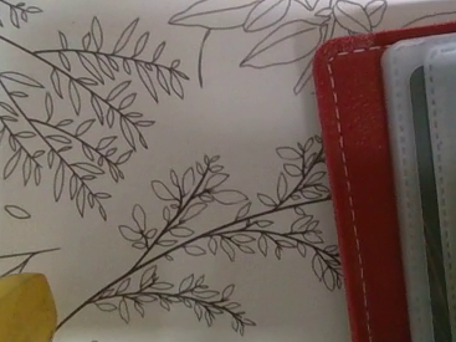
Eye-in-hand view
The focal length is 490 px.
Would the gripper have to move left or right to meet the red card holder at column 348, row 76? The answer is right.
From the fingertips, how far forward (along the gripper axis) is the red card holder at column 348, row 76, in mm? About 16 mm, forward only.
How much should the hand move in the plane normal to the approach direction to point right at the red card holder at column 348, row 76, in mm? Shift 11 mm to the right and 38 mm up.
